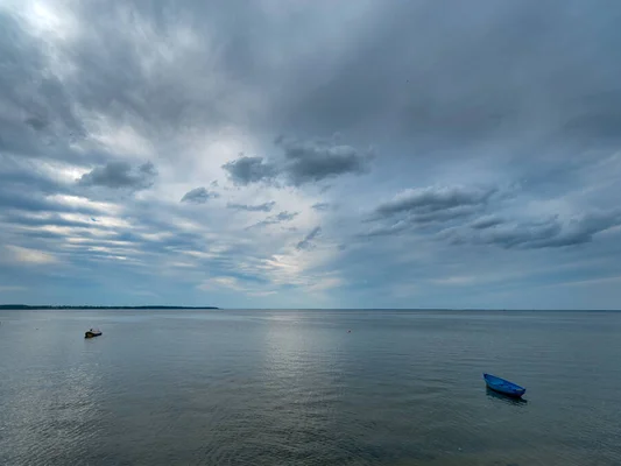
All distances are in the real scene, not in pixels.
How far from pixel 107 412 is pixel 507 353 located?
70.3 metres

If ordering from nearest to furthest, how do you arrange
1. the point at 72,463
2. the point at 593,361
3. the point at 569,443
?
the point at 72,463
the point at 569,443
the point at 593,361

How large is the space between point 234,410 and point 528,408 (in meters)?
28.8

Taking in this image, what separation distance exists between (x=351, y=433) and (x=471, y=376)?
2878cm

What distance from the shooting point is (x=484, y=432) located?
30.2 meters

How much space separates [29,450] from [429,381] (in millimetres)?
40649

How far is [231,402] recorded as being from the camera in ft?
123

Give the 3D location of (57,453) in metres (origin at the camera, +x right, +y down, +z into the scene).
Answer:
(-17.03, 14.94, 25.09)

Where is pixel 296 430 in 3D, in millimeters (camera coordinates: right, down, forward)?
(-1126, 15889, 29961)

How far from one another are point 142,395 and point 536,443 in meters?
36.7

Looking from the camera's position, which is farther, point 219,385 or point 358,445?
point 219,385

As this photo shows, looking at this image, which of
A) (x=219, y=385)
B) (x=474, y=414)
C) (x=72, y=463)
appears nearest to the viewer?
(x=72, y=463)

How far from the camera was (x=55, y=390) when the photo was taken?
4172 centimetres

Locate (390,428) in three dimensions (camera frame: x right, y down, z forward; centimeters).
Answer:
(648, 1583, 3027)

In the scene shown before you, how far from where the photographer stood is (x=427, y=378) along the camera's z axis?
1940 inches

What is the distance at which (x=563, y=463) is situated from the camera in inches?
977

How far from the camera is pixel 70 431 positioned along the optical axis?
29056mm

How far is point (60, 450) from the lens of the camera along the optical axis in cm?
2558

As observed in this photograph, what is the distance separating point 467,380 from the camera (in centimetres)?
4858

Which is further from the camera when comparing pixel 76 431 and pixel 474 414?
pixel 474 414

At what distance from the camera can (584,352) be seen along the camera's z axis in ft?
251

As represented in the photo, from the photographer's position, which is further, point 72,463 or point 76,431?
point 76,431

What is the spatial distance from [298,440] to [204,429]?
7.88 meters
